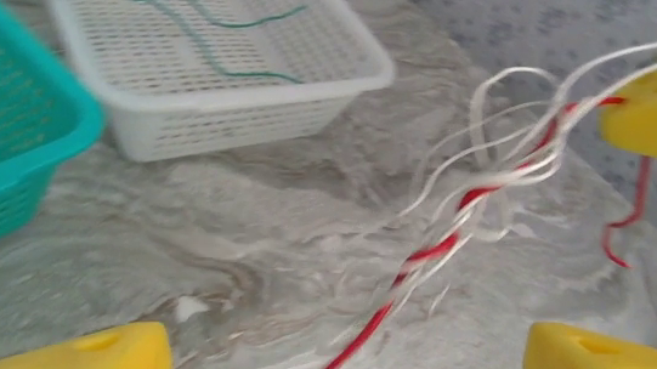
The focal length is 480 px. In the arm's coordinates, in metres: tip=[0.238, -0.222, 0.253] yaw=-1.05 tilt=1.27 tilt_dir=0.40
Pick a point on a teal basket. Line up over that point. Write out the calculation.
Teal basket: at (20, 114)
Where the gripper would land: below the picture
Gap right in the picture ≈ -0.165 m
Gap up in the picture ≈ 0.203 m
Picture right, in the arm's axes = (cos(yaw), sin(yaw)) = (cos(-1.05), sin(-1.05)) = (0.498, -0.867)
Picture up, in the arm's axes = (-sin(yaw), cos(yaw)) = (0.867, 0.498)
Move = gap right × picture right + gap up × picture up = -0.165 × (0.498, -0.867) + 0.203 × (0.867, 0.498) = (0.094, 0.244) m
Target = tip + move = (0.238, -0.222) + (0.094, 0.244) = (0.332, 0.022) m
Length of the move = √(0.094² + 0.244²) = 0.261 m
Lined up before the move (within 0.02 m)? 0.261 ≥ 0.02, so no
